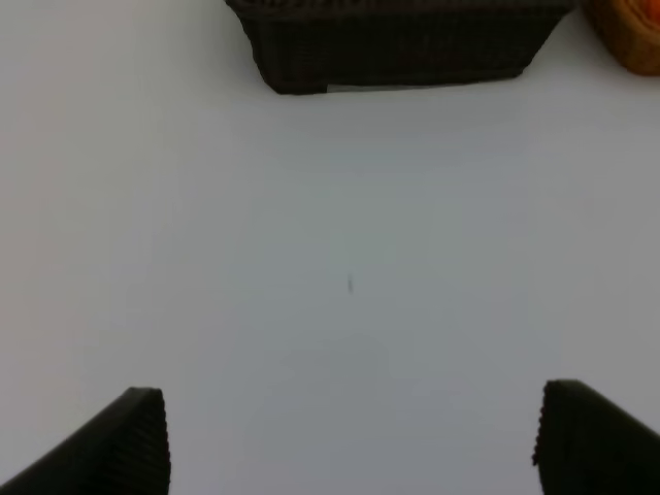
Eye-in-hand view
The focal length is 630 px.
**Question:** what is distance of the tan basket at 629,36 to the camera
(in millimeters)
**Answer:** ~577 mm

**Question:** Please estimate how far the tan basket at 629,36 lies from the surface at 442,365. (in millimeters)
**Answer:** ~371 mm

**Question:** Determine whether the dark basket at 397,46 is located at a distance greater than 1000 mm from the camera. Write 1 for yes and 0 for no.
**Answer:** 0

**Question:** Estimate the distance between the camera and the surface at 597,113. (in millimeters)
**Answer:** ~568 mm

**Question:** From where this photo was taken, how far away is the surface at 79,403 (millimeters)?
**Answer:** ~390 mm

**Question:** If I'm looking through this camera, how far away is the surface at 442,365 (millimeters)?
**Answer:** ~418 mm

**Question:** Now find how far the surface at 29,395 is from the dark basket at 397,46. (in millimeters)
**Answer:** ~376 mm

